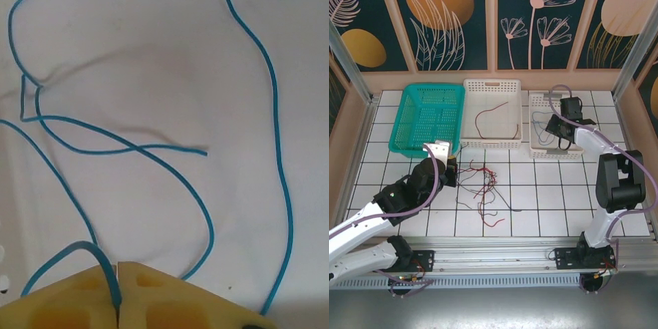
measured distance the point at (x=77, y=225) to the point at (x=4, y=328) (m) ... 0.140
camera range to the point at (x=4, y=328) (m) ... 0.062
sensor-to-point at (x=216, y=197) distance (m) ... 0.188
